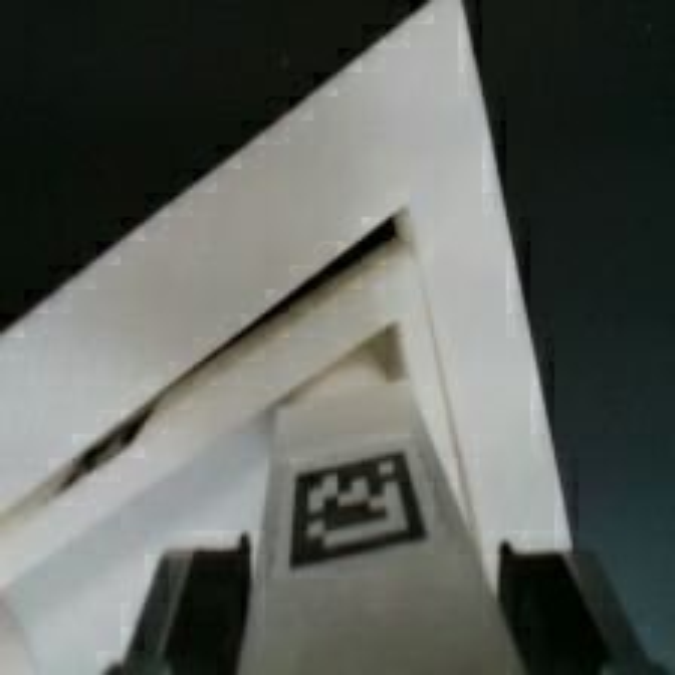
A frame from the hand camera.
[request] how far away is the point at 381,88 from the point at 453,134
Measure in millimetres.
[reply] Around 17 millimeters
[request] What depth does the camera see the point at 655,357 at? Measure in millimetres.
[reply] Around 140 millimeters
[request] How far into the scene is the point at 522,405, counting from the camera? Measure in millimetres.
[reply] Around 110 millimeters
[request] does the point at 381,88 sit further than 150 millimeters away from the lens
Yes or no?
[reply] No
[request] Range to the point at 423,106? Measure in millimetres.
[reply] Around 101 millimeters
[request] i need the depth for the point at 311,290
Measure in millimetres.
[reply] Around 111 millimeters
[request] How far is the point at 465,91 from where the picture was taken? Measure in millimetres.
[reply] Around 102 millimeters
